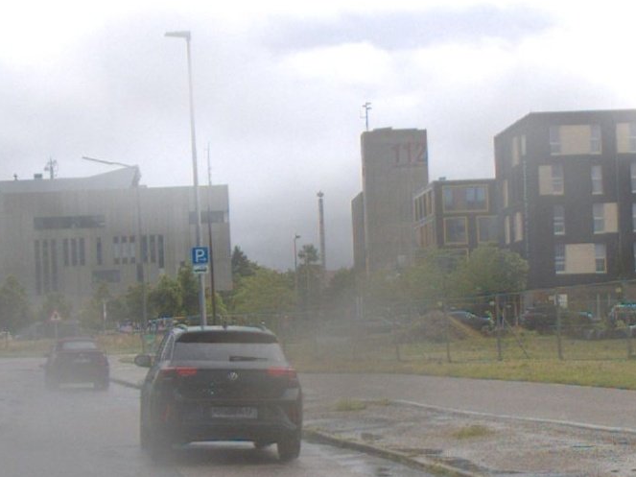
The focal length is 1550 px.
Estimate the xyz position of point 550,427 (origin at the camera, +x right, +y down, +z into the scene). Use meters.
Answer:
(3.15, 2.45, 20.89)

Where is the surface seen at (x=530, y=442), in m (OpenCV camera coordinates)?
(2.63, 2.40, 19.00)

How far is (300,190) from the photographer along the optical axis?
130ft

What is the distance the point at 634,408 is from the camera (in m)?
22.1

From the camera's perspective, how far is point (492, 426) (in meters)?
21.5

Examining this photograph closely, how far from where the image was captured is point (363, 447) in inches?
789

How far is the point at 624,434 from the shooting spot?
1884 cm

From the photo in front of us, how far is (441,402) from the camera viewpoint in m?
27.4

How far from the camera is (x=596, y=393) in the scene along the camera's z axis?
2574 centimetres

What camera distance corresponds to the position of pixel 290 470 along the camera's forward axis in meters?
17.2

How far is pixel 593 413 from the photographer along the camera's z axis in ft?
72.8

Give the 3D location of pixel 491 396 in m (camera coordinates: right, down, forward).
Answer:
(3.08, 2.68, 27.33)
